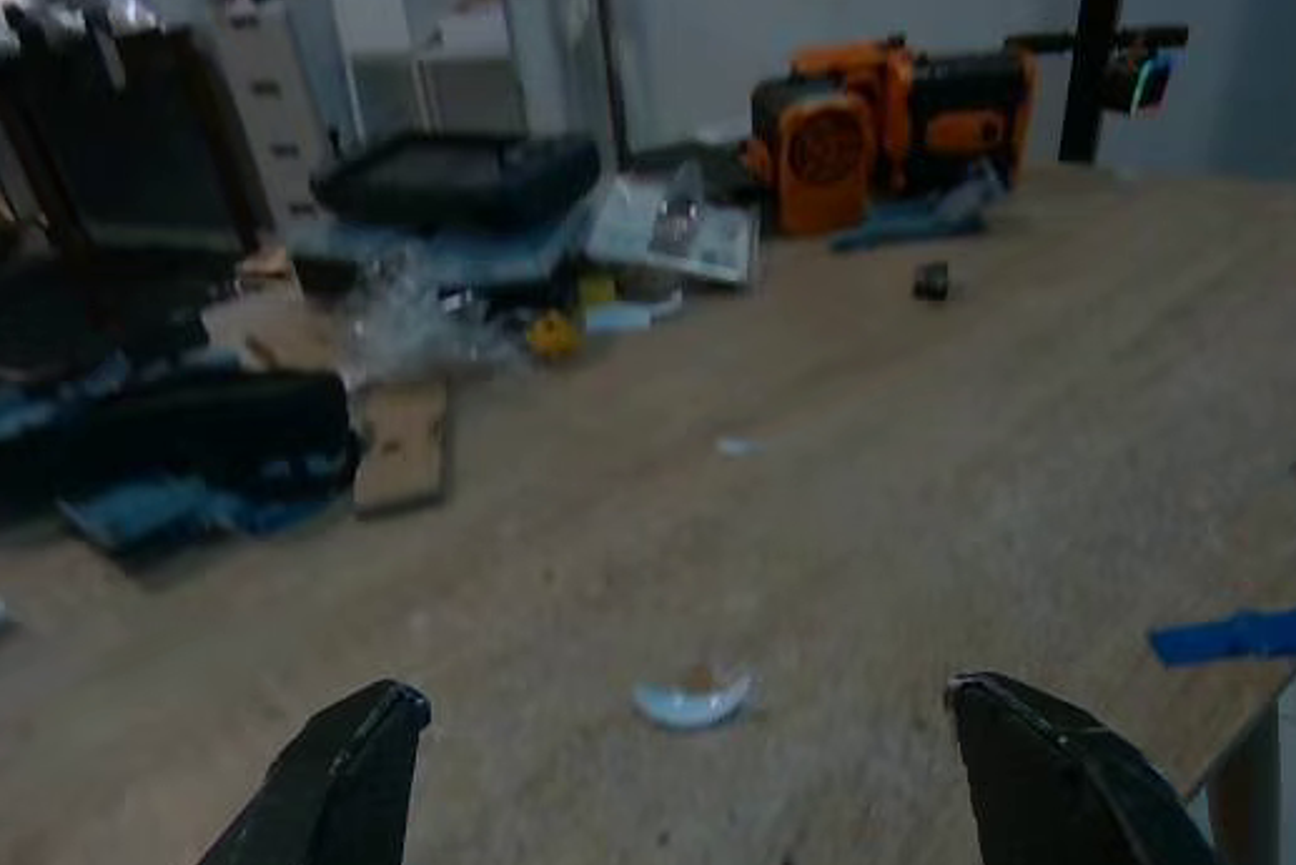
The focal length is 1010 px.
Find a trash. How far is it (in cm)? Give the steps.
Position in the image: (703, 700)
Edges: (646, 714), (750, 685)
Apparent size = sqrt((750 - 646)^2 + (714 - 685)^2) = 108 px
Real size: about 3.6 cm
Depth = focal length * real size / apparent size = 1010 * 3.6 / 108 = 33.7 cm
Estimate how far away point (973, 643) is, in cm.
34.4
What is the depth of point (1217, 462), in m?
0.410
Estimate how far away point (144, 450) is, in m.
0.503
